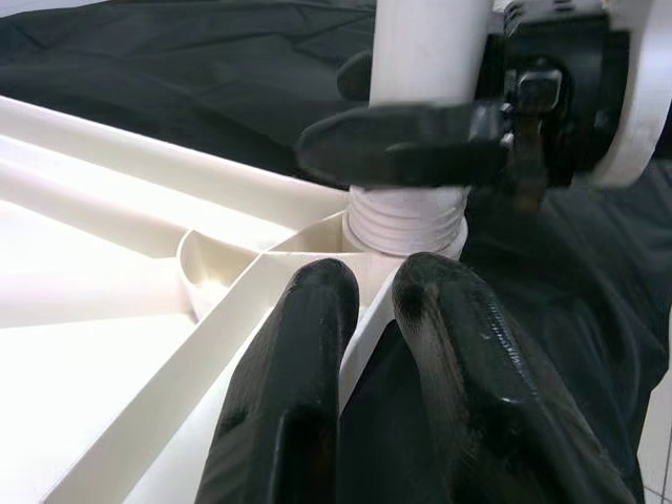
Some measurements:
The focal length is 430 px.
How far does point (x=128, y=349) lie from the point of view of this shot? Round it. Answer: ~18 cm
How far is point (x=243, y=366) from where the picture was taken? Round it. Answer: ~7 cm
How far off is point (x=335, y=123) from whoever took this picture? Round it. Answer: ~12 cm
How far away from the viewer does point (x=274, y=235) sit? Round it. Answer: ~21 cm
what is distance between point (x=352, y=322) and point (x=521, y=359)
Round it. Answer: ~4 cm
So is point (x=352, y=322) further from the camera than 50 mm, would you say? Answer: yes
